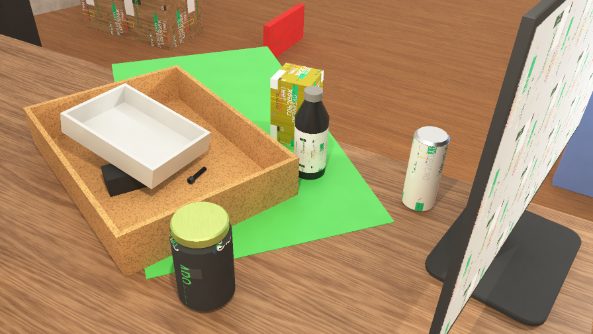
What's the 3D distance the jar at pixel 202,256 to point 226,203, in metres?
0.17 m
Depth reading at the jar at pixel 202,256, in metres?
0.61 m
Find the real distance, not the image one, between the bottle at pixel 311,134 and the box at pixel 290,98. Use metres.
0.11 m
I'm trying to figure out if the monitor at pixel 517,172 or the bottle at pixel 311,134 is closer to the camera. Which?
the monitor
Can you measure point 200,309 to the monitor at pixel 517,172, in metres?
0.41 m
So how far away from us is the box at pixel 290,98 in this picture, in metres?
0.93 m
